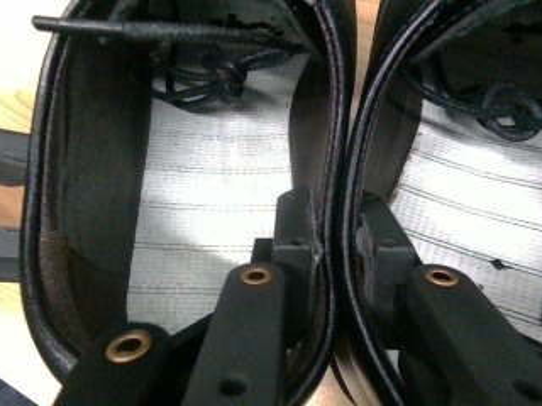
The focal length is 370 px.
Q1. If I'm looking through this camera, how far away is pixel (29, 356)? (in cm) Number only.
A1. 18.2

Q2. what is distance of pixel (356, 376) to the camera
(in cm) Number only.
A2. 7.8

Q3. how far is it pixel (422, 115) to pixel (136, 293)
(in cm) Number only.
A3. 16.5

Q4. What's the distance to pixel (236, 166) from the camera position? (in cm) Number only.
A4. 19.0

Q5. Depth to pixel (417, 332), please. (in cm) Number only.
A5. 6.5

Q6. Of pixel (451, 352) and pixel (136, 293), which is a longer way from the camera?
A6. pixel (136, 293)

